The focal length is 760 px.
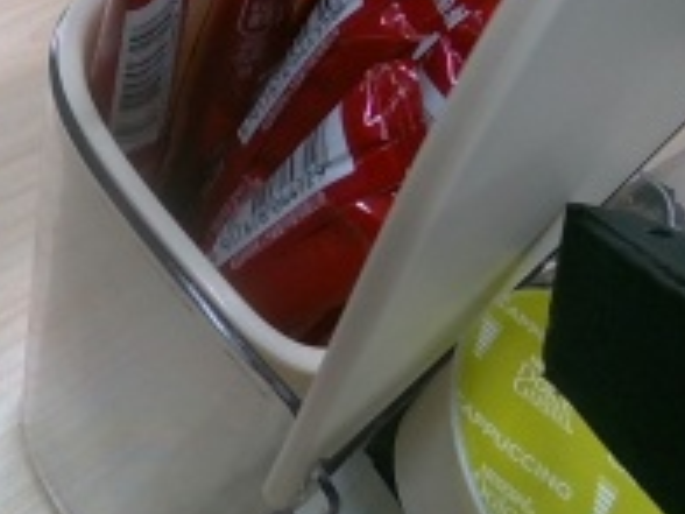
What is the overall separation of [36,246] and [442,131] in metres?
0.11

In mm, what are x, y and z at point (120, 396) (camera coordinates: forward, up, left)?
(126, -24, 38)

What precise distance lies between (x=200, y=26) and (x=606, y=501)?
9.7 cm

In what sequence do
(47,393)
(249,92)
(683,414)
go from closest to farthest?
(683,414) < (249,92) < (47,393)

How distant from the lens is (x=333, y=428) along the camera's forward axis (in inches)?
3.21

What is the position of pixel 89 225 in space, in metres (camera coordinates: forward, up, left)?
(0.106, 0.004, 0.037)

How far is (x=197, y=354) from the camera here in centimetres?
9.8

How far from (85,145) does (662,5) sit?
0.07 m

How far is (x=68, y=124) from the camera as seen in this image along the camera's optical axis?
97mm

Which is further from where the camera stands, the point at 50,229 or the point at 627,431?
the point at 50,229

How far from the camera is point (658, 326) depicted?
0.267ft

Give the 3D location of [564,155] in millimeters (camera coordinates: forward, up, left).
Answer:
(78, 10, -21)

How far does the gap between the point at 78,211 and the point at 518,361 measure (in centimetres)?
7.3

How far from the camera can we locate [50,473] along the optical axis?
0.604 ft

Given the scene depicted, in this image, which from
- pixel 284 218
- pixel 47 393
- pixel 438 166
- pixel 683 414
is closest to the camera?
pixel 438 166

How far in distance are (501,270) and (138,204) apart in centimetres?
4.4

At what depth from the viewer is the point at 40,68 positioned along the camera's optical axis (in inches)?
10.91

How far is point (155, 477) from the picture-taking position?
0.13m

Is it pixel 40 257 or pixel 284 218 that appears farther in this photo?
pixel 40 257

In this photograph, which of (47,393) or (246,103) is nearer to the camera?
(246,103)

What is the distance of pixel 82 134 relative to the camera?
0.10 meters

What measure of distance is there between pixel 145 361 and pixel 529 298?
0.205ft

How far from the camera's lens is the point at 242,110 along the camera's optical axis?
0.14m
